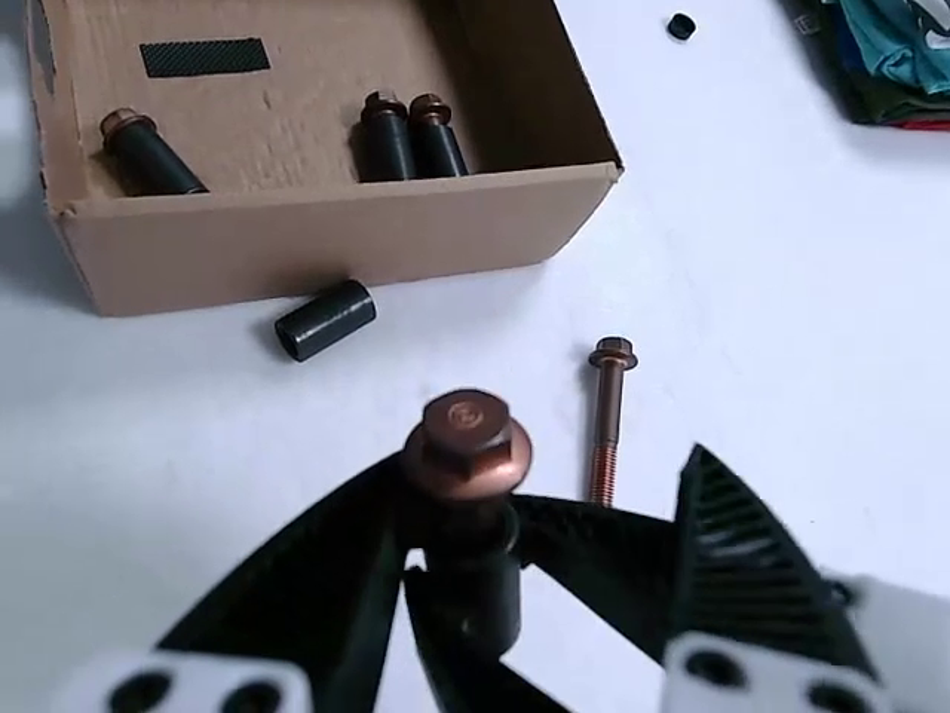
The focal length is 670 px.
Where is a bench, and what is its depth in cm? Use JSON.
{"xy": [772, 297], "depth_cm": 33.9}
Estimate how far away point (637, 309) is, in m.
0.310
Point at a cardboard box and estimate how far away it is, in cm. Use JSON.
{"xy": [342, 238], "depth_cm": 23.1}
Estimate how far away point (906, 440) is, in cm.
32.6
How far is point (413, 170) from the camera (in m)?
0.282
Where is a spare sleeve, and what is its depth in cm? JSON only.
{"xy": [324, 321], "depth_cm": 24.4}
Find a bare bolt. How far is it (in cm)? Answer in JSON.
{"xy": [609, 424], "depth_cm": 27.1}
